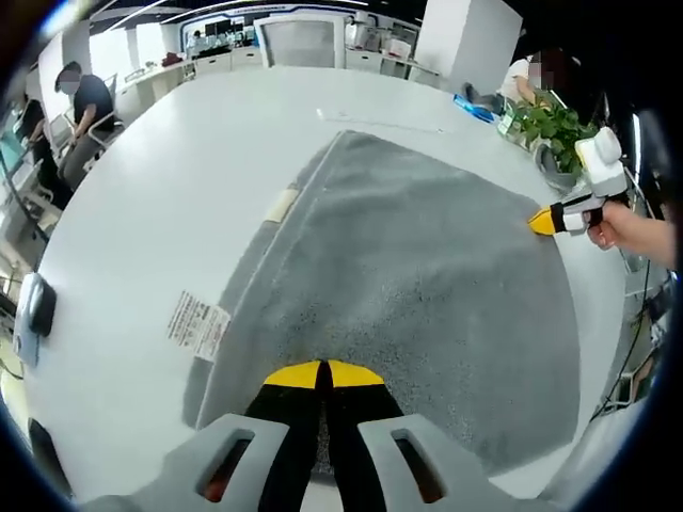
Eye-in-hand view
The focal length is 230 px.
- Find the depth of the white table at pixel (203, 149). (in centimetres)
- That's 23.1 cm.
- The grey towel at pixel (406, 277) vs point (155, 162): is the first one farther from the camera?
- Nope
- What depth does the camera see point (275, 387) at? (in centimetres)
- Its depth is about 7.9 cm.
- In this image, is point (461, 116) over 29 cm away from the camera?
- Yep
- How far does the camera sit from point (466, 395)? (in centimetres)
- 10.2 cm from the camera.
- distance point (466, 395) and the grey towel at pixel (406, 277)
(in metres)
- I get 0.090 m.
